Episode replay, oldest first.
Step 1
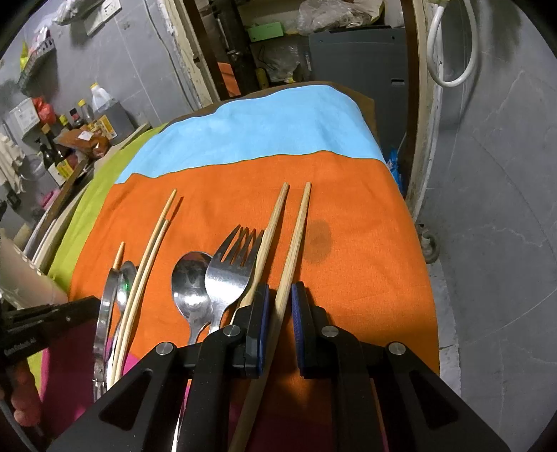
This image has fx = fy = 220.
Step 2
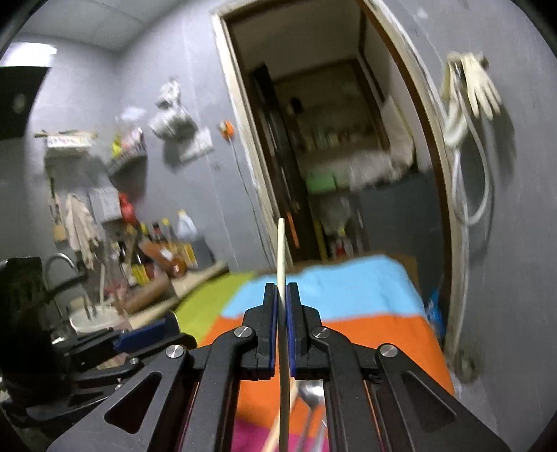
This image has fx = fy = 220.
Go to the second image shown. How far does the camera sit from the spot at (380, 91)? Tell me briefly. 57.1 inches from the camera.
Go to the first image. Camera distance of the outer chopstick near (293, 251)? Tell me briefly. Estimated at 5.1 inches.
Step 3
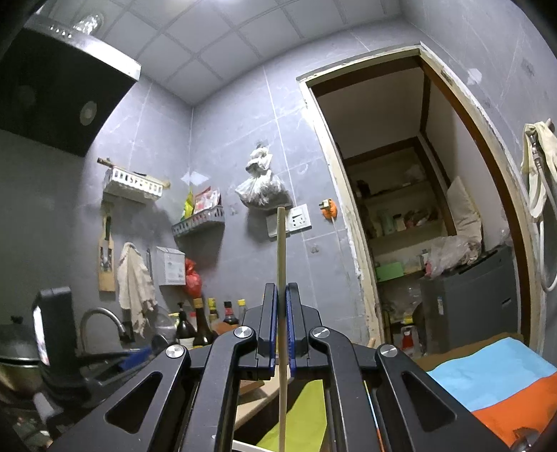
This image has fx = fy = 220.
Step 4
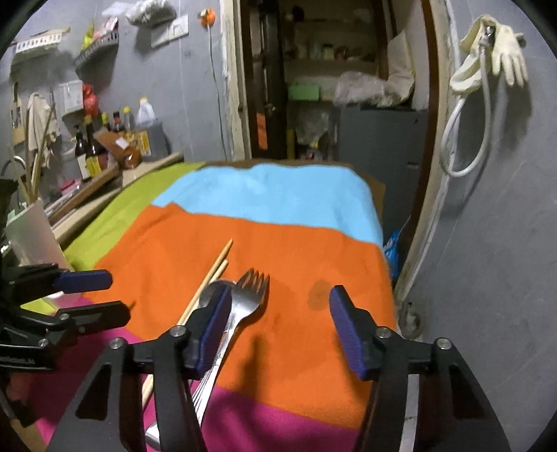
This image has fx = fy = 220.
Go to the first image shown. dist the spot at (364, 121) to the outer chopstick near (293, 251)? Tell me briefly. Around 7.8 inches.
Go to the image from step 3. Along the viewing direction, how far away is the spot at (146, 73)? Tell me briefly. 37.3 inches.
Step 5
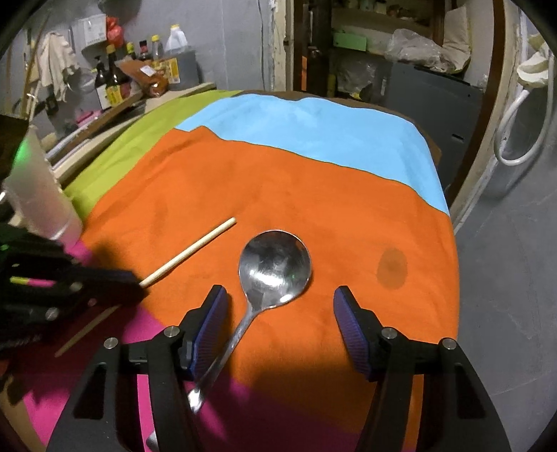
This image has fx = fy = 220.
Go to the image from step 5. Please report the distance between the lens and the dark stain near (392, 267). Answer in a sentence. It's about 5.2 inches away.
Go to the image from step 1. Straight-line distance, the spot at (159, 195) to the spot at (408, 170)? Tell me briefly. Close to 36.7 inches.
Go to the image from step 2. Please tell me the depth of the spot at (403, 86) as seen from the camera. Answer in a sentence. It's roughly 38.5 inches from the lens.
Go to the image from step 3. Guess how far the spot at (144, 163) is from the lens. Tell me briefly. Roughly 35.3 inches.
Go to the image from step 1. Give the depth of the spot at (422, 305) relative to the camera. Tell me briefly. 3.9 inches, roughly.
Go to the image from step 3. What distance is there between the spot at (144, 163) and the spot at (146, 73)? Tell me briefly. Straight line: 27.3 inches.
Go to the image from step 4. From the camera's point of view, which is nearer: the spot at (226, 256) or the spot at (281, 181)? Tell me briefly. Should be the spot at (226, 256).
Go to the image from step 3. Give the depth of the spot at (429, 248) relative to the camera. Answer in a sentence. It's about 64.0 inches away.
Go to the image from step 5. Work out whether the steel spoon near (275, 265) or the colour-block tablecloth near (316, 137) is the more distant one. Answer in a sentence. My answer is the colour-block tablecloth.
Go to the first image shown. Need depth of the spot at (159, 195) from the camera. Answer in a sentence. That's 8.5 inches.
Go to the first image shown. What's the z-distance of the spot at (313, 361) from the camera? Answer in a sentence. It's about 2.6 inches away.
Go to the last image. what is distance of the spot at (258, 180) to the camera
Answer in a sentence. I'd estimate 7.6 inches.
